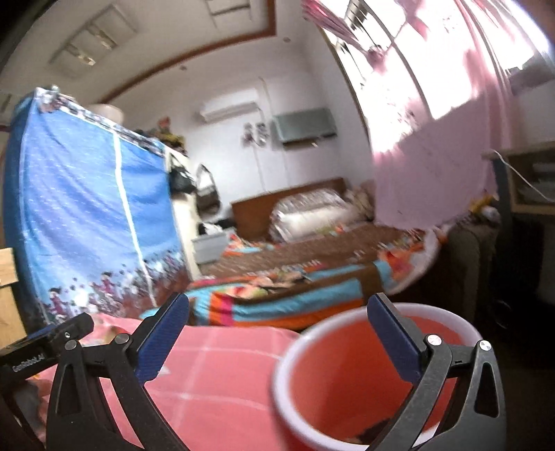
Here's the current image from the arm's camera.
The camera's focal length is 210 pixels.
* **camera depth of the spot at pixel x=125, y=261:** 1.04 m.
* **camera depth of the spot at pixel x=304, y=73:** 2.43 m.
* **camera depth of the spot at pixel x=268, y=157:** 2.59 m.
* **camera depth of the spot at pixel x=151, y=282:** 1.24 m.
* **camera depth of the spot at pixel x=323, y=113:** 2.41 m.
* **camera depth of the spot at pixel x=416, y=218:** 1.17 m.
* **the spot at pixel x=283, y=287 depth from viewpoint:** 0.68 m.
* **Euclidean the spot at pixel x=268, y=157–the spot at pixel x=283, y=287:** 2.21 m.
